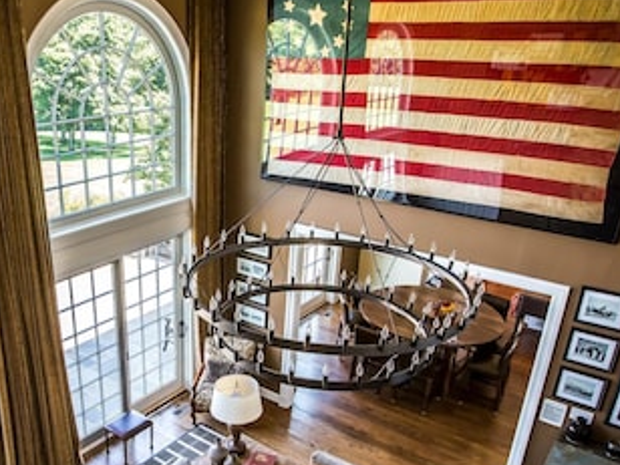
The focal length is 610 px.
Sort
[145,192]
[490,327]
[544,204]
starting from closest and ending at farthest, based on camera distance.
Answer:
[544,204]
[145,192]
[490,327]

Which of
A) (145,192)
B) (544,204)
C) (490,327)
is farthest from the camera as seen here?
(490,327)

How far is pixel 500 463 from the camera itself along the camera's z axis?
22.1 feet

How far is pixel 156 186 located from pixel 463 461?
4417mm

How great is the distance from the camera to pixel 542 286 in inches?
217

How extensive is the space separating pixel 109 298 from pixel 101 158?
56.1 inches

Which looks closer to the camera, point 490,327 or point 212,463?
point 212,463

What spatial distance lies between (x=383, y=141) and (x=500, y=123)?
992mm

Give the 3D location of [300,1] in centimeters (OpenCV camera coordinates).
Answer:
(-14, -214, 613)

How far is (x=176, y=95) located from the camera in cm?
641

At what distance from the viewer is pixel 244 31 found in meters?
6.59

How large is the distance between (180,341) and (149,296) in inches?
34.9

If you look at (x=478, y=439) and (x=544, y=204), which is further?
(x=478, y=439)

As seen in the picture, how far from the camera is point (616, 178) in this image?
5.07 m

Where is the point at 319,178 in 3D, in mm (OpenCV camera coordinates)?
(45, -522, 6367)

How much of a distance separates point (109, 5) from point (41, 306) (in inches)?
108

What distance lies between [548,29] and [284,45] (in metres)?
2.34

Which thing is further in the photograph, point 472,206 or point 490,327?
point 490,327

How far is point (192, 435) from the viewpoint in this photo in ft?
21.3

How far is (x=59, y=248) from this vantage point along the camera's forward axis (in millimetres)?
5248

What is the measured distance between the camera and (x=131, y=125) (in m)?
5.98

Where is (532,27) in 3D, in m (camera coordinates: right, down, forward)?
(1.57, -1.48, 5.15)

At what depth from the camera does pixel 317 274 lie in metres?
9.26
